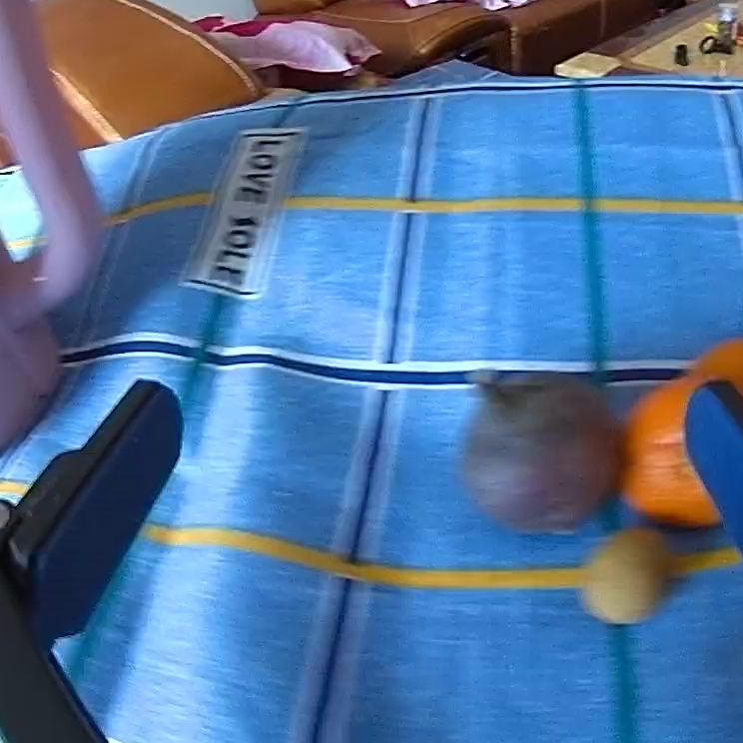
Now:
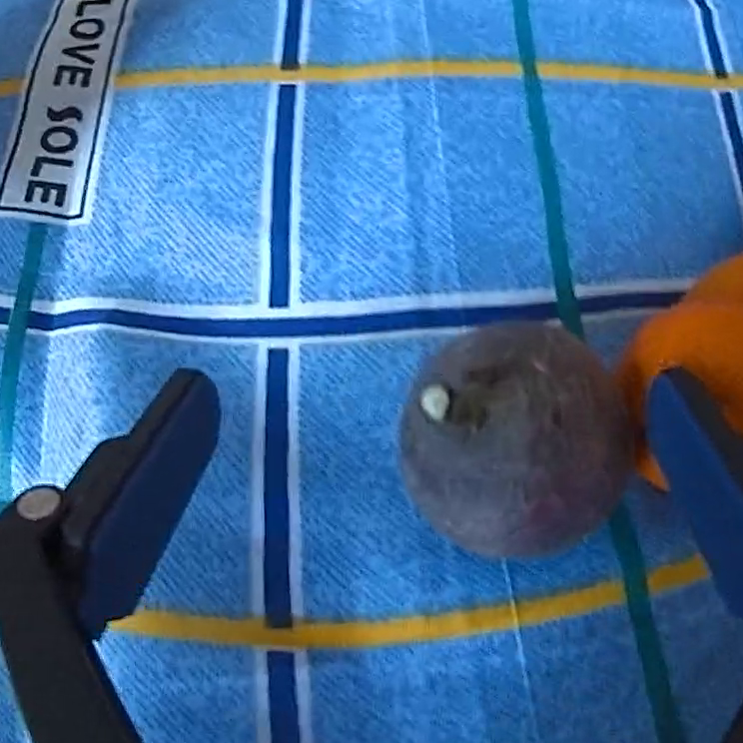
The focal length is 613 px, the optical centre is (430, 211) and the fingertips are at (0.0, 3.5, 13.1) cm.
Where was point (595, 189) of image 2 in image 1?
[632, 293]
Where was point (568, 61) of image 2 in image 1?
[620, 197]
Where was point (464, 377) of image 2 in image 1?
[498, 395]
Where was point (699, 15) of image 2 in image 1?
[735, 154]
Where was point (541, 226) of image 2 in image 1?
[587, 318]
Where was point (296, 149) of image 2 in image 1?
[410, 258]
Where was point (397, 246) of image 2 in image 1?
[478, 327]
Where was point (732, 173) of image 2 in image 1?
out of view
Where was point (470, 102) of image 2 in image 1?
[541, 229]
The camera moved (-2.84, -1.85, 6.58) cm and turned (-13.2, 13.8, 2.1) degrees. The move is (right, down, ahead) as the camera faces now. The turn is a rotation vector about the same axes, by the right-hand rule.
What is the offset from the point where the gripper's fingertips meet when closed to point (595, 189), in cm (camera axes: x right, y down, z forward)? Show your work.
Match in image 1: (632, 293)
Lens distortion: small
Without the rotation = (632, 293) rotated by (13.2, -13.8, -2.1) degrees = (477, 145)
Parallax in x = 477 - 595 = -118 px
Pixels from centre = 477 - 430 = 47 px
Depth = (focal length × move right - pixels from centre × move ahead) / parallax = (613 × (-2.84) - 47 × 6.58) / (-118) = (-1740.92 - 309.26) / (-118) = -2050.18 / (-118) = 17.4 cm
Right of the camera = (x - centre x) × depth / focal length = (595 - 430) × 17.4 / 613 = 4.7 cm
Down from the camera = (y - centre y) × depth / focal length = (189 - 211) × 17.4 / 613 = -0.6 cm
From the fingertips = (right, down, depth) - fingertips = (4.7, -0.6, 17.4) - (0.0, 3.5, 13.1) = (4.7, -4.1, 4.3) cm
If I closed now, would that point be between the fingertips? no
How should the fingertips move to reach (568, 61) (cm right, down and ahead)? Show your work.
Match in image 1: (620, 197)
Lens distortion: small
Without the rotation = (620, 197) rotated by (13.2, -13.8, -2.1) degrees = (466, 51)
Parallax in x = 466 - 568 = -102 px
Pixels from centre = 466 - 430 = 36 px
Depth = (focal length × move right - pixels from centre × move ahead) / parallax = (613 × (-2.84) - 36 × 6.58) / (-102) = (-1740.92 - 236.88) / (-102) = -1977.8 / (-102) = 19.4 cm
Right of the camera ≈ 4.6 cm
Down from the camera ≈ -5.0 cm
From the fingertips = (right, down, depth) - fingertips = (4.6, -5.0, 19.4) - (0.0, 3.5, 13.1) = (4.6, -8.5, 6.3) cm
If I closed now, would that point be between the fingertips? no
